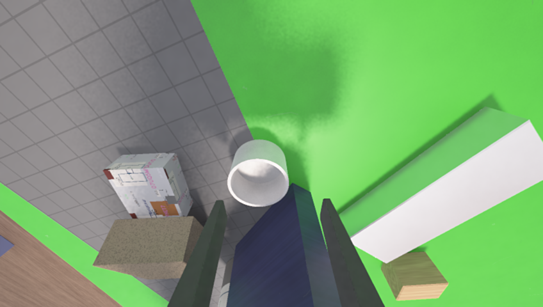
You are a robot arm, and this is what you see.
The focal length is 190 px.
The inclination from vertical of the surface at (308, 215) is 0°.
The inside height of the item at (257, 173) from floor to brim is 2.6 cm.
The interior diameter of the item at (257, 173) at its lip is 4.0 cm.
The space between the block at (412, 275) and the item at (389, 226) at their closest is 3.8 cm.
